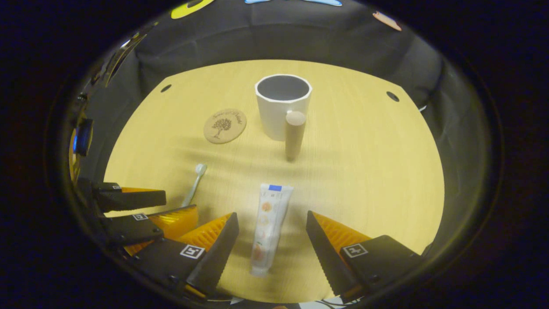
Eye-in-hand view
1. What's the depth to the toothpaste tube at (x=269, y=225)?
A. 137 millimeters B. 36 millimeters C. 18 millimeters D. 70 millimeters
A. 137 millimeters
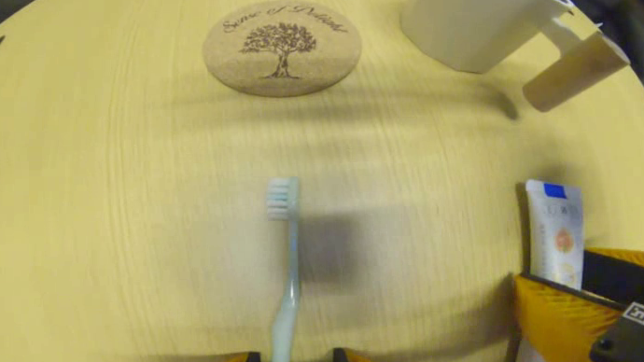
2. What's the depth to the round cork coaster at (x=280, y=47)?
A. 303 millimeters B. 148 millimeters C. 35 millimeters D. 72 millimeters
B. 148 millimeters
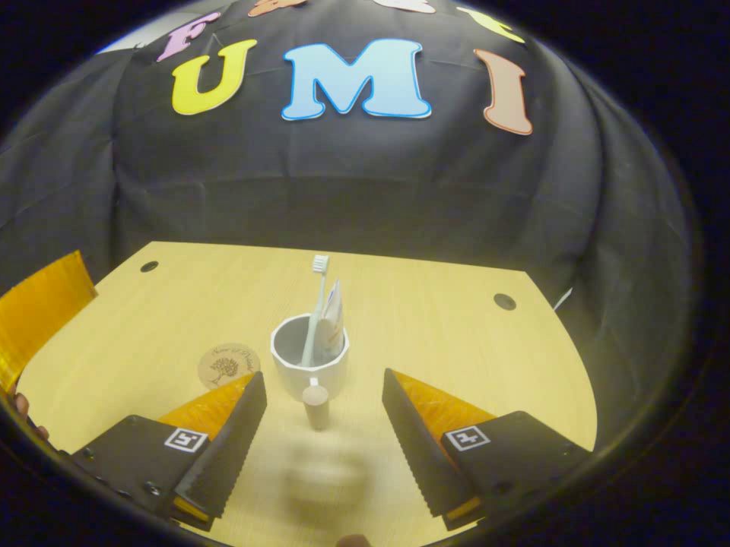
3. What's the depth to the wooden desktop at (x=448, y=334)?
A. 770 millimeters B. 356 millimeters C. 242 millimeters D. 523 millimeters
B. 356 millimeters
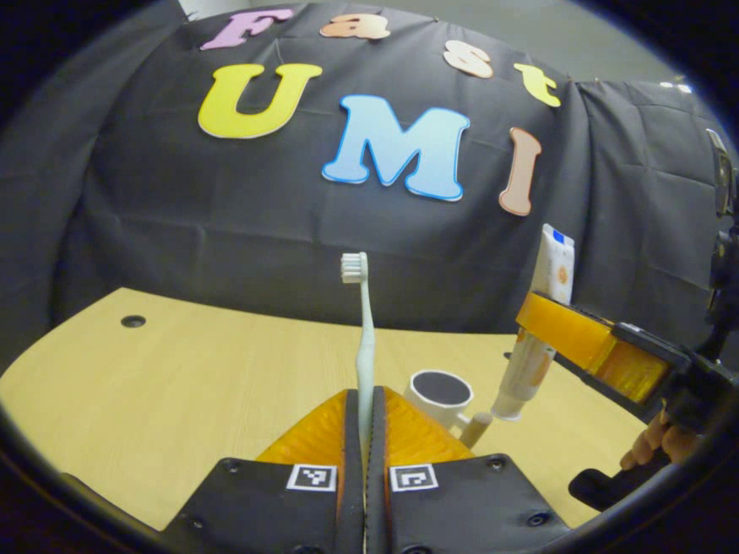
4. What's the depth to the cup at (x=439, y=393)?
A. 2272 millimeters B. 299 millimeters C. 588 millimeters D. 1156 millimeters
B. 299 millimeters
